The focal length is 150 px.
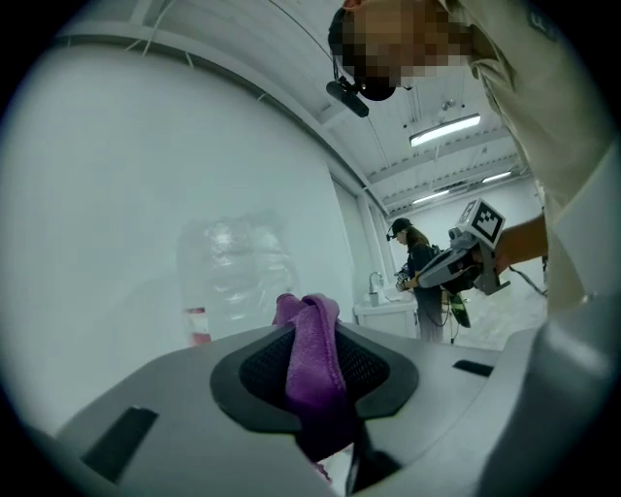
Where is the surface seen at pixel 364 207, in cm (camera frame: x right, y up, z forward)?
(109.0, 85.3, 276.3)

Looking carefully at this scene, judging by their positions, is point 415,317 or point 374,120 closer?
point 415,317

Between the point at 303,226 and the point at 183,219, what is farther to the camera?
the point at 303,226

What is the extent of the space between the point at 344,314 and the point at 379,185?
284.0 cm

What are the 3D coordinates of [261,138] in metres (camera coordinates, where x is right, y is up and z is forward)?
(-0.322, 0.747, 0.814)

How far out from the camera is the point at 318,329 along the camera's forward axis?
0.094 metres

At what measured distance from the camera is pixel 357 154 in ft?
6.636

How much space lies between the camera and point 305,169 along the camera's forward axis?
3.882 feet

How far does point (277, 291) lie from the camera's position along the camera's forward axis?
0.648 m

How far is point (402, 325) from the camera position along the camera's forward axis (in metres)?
0.985

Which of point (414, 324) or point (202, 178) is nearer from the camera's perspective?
point (202, 178)

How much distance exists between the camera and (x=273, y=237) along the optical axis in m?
0.710

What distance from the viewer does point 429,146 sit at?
1742 millimetres

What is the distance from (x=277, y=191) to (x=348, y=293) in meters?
0.997

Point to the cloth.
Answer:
(312, 342)

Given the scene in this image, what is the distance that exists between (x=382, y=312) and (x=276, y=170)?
131.5 centimetres

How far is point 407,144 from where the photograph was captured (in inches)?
69.44

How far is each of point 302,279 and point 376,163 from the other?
2.563 m
